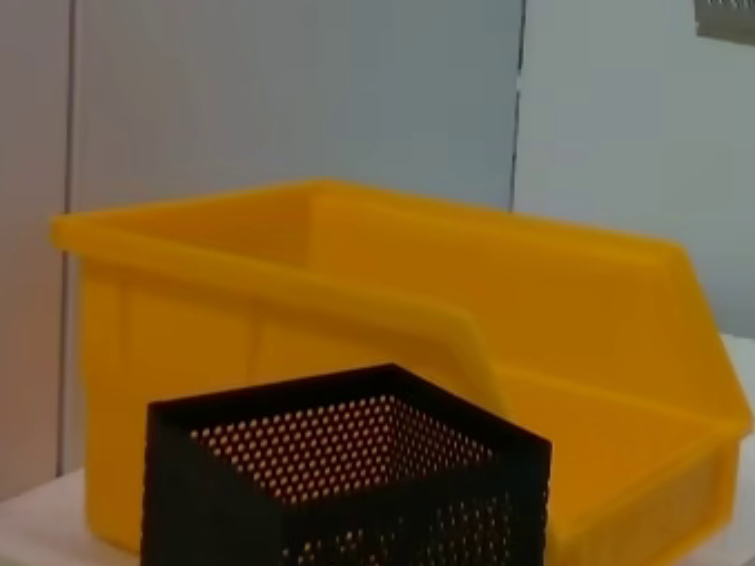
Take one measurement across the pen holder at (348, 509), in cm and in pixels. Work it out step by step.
Real span ≈ 9.6 cm
Edge pixels: (143, 502), (546, 502)
Span in the image = 546 - 143 = 403 px
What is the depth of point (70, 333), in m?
0.558
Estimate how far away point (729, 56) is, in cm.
89.0
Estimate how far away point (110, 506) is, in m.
0.491
